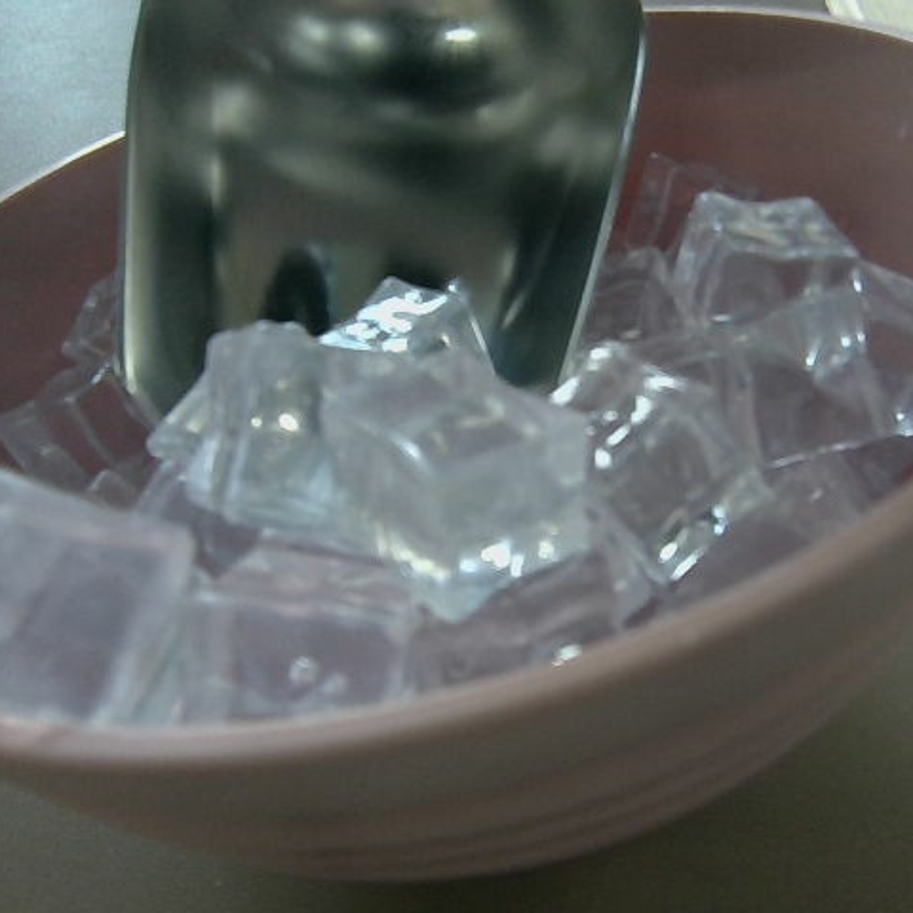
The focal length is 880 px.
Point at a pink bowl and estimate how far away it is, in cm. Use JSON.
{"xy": [291, 809], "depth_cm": 9.8}
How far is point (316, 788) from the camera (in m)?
0.094
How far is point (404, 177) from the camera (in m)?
0.182
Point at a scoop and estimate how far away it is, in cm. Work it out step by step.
Pixel: (330, 147)
Edges: (126, 207), (613, 207)
Apparent size = 613 - 126 = 487 px
Real size ≈ 9.8 cm
Depth = focal length · real size / apparent size = 880 · 9.8 / 487 = 17.7 cm
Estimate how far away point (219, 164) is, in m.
0.180
